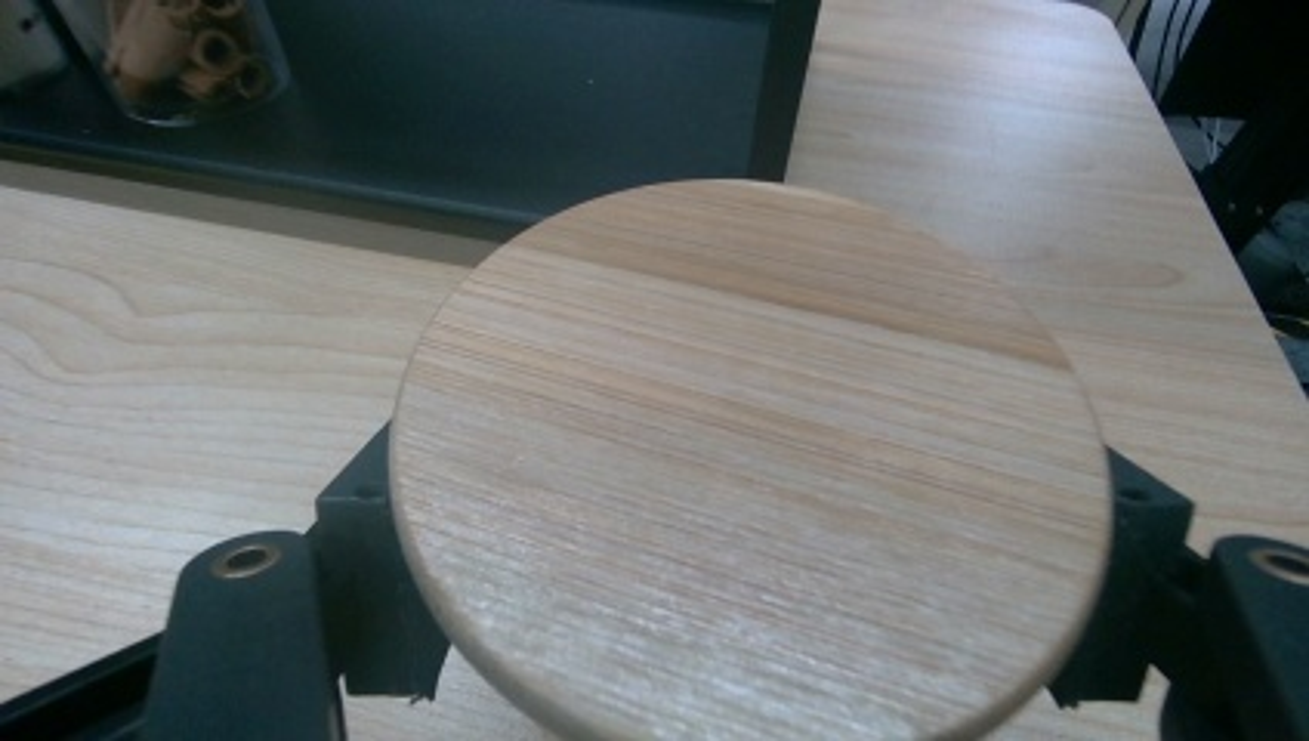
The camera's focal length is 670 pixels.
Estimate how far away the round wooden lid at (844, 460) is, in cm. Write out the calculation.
True size ≈ 7.5 cm
Edges: (393, 460), (1103, 460)
Size in pixels = 1103 - 393 = 710 px
Distance from the camera = focal length · true size / size in pixels = 670 · 7.5 / 710 = 7.1 cm
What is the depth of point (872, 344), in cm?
8.1
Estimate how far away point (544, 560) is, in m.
0.063
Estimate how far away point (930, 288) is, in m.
0.087
